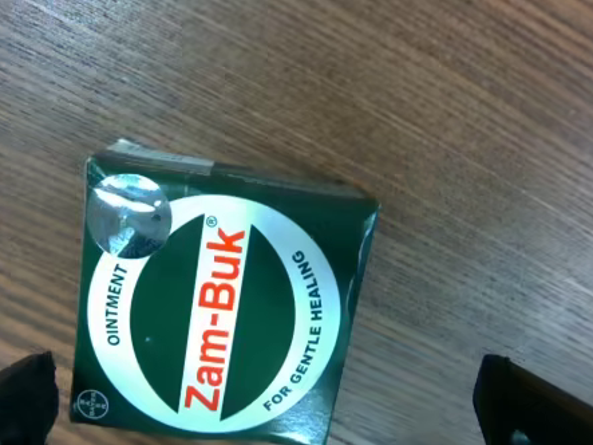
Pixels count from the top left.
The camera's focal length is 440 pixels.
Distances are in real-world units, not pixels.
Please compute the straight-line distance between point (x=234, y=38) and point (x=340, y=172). 4.3 centimeters
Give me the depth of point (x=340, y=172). 11.6 centimeters
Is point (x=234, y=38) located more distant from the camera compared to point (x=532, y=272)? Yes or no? No
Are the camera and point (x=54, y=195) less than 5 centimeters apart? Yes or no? No
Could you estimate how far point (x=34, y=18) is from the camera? 9.9 centimeters
